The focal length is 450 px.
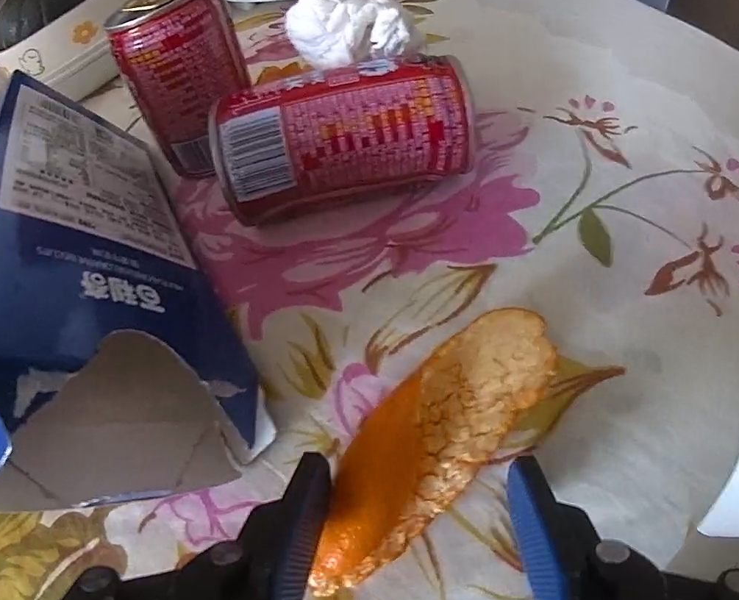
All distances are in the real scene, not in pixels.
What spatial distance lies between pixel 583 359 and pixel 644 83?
19.0cm

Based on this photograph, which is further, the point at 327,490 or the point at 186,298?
the point at 186,298

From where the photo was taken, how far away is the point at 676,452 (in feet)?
0.361

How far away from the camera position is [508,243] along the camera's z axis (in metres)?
0.156

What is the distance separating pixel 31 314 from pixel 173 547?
0.084 m

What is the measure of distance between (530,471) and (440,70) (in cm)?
12.5

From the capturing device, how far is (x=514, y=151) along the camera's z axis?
0.180 m

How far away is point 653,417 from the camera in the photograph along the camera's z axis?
117 millimetres

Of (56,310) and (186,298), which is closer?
(56,310)

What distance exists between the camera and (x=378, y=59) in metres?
0.142

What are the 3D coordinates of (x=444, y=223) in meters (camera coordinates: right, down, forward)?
(0.027, -0.029, 0.163)

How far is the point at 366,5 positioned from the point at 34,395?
15.4 cm

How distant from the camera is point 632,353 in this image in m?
0.129

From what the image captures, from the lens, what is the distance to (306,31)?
0.488ft

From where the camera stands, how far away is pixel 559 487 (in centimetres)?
11.2

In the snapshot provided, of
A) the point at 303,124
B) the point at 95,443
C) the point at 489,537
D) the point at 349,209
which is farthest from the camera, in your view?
the point at 349,209

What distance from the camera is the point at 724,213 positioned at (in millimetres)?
154

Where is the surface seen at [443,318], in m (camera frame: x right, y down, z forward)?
(0.024, 0.006, 0.144)

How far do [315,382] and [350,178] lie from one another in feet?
0.221

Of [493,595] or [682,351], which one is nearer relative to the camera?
[493,595]

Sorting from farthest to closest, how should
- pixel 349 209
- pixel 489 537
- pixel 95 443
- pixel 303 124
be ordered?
pixel 349 209 → pixel 303 124 → pixel 489 537 → pixel 95 443

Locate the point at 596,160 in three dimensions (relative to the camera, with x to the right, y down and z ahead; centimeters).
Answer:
(9.7, -6.4, 17.4)

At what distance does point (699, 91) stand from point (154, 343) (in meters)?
0.309
